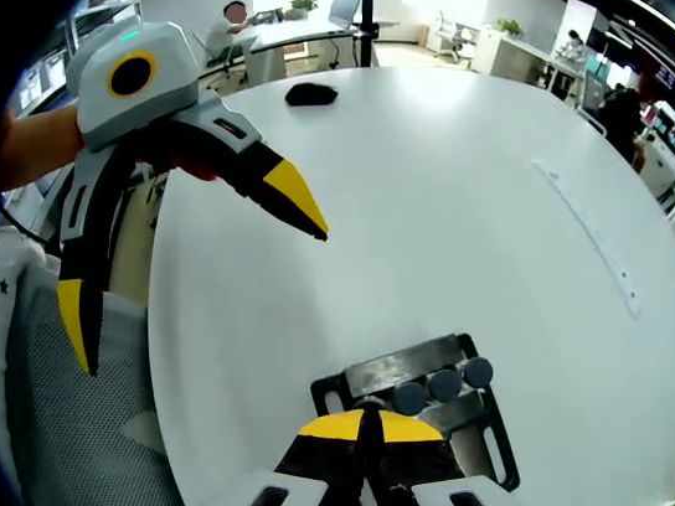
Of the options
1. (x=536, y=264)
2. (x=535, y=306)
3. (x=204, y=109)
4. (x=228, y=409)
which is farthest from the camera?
(x=536, y=264)

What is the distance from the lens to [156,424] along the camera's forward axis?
0.173m

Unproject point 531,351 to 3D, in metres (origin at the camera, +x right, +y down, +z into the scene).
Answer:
(0.178, 0.086, 0.182)

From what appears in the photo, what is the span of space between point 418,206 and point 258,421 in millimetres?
261

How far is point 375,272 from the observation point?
236mm

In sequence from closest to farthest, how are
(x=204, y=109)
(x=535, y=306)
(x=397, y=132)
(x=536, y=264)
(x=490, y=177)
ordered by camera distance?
(x=204, y=109), (x=535, y=306), (x=536, y=264), (x=490, y=177), (x=397, y=132)

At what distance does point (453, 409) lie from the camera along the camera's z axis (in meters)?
0.130

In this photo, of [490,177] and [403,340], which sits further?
[490,177]

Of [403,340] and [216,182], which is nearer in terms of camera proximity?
[403,340]

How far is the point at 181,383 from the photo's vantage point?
0.188 m

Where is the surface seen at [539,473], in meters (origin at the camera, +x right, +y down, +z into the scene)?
(0.174, 0.188, 0.116)

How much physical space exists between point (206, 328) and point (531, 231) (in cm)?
37.0

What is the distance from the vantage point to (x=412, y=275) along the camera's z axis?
232 millimetres

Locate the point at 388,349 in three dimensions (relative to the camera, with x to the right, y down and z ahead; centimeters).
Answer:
(4.0, 7.6, 19.7)

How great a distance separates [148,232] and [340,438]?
161.8 centimetres

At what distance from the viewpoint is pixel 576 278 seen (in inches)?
8.60

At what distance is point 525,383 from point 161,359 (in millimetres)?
341

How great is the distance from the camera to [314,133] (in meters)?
0.370

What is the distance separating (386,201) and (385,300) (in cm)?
11.7

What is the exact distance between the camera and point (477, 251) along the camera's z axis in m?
0.243

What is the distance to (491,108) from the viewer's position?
442 millimetres

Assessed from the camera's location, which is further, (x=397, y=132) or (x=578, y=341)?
(x=397, y=132)

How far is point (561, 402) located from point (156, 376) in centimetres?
39.1
